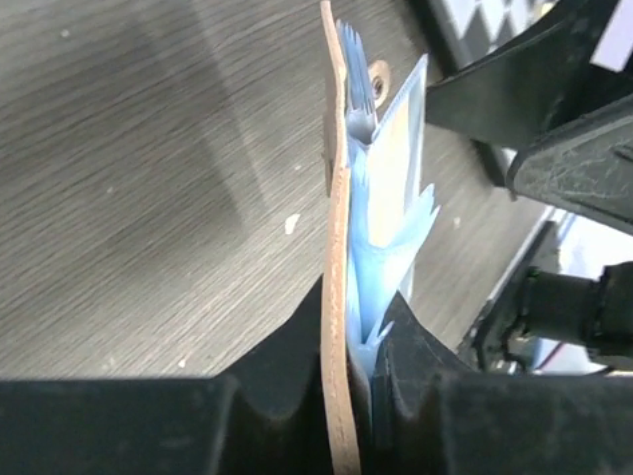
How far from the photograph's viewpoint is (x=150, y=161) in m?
0.219

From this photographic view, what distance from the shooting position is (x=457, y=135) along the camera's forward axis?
1.344 feet

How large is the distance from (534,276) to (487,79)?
0.334 metres

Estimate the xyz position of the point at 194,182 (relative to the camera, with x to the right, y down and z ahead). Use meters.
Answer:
(-0.048, -0.022, 0.236)

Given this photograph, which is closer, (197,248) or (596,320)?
(197,248)

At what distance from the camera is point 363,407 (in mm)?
86

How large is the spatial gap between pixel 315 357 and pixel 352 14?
0.252 m

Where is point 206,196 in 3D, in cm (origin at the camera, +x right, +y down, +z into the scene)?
(-4.4, -1.7, 24.2)

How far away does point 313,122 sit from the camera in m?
0.288

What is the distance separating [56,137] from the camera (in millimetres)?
191

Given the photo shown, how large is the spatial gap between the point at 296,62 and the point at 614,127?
153 millimetres

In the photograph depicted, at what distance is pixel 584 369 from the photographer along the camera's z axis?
0.520 metres

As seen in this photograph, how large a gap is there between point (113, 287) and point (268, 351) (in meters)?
0.137

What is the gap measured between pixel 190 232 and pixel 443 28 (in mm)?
202

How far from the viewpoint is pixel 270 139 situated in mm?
266

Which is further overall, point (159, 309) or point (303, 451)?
point (159, 309)

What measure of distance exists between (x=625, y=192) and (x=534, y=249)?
0.392 meters

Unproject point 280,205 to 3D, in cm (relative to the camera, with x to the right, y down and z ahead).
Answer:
(-1.6, -1.5, 27.6)

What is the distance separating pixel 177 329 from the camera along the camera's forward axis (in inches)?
9.43

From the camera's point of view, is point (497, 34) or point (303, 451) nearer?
point (303, 451)

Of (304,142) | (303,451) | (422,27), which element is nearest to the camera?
(303,451)

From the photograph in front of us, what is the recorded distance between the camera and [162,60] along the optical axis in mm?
217

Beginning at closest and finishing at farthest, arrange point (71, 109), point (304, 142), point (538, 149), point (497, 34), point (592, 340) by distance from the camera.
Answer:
point (538, 149)
point (71, 109)
point (304, 142)
point (497, 34)
point (592, 340)
